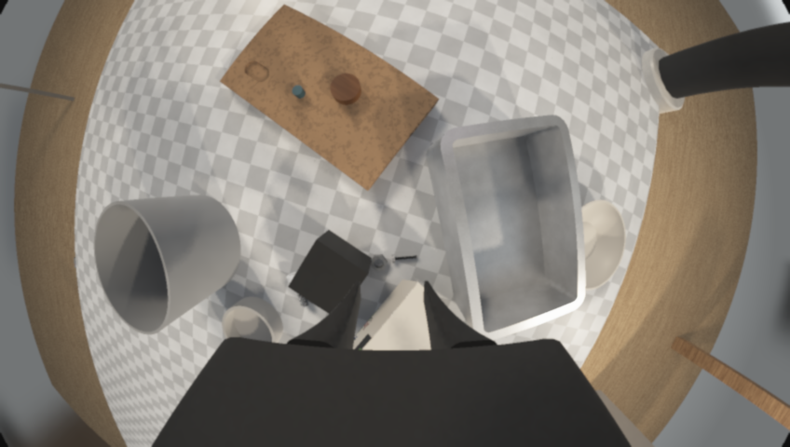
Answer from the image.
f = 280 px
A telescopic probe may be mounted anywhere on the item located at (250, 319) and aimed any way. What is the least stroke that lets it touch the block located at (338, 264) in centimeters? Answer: 5 cm
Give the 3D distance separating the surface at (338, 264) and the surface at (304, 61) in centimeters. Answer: 17 cm
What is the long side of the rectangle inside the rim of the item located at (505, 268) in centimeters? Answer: 14 cm
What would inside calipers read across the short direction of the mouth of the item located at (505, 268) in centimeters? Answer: 9 cm
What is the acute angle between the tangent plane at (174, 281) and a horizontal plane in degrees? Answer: 90 deg
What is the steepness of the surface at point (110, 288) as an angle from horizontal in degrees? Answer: 89 deg
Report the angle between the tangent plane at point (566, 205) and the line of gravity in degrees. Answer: 0 deg
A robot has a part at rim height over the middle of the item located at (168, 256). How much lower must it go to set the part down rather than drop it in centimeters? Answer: 10 cm
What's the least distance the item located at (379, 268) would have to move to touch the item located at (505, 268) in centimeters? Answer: 5 cm
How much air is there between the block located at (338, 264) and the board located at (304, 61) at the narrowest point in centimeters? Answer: 5 cm
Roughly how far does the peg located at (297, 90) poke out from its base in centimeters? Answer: 1 cm
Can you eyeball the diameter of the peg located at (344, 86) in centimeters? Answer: 2 cm
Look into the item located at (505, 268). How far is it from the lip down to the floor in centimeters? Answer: 6 cm
